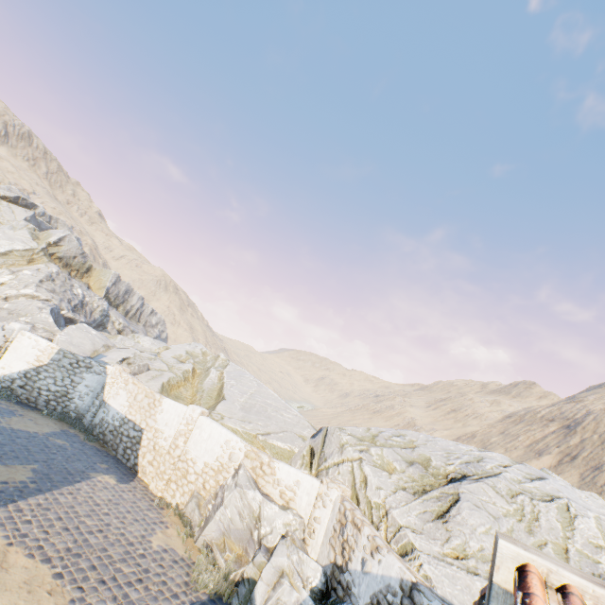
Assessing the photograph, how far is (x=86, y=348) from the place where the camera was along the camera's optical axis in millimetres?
18609

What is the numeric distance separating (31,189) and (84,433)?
84.0m

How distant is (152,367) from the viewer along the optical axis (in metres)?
20.8

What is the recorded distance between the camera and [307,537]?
8.31m

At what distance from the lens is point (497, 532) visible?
2162 mm

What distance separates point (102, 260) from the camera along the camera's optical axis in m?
72.4

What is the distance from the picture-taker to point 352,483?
958 cm

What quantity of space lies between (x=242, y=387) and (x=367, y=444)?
10.0 meters

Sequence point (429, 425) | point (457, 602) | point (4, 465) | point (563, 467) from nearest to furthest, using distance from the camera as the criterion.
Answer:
point (457, 602) < point (4, 465) < point (563, 467) < point (429, 425)

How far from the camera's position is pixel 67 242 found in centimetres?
3369

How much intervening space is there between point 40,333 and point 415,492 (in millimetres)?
22694

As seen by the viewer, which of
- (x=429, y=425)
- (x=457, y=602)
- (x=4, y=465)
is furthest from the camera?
(x=429, y=425)

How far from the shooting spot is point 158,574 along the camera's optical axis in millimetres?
7305

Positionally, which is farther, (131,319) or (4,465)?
(131,319)

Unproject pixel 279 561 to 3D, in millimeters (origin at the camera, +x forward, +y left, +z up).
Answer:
(7262, 556, -6229)

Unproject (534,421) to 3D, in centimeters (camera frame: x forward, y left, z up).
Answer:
(5181, -3975, -2032)

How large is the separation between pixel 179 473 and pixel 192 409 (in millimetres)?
2239

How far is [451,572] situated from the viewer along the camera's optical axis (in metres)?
6.46

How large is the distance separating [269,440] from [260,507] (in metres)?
4.64

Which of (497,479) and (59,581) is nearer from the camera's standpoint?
(59,581)

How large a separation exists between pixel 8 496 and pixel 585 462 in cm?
4931

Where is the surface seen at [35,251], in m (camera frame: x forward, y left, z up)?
(31.02, 27.38, 5.19)
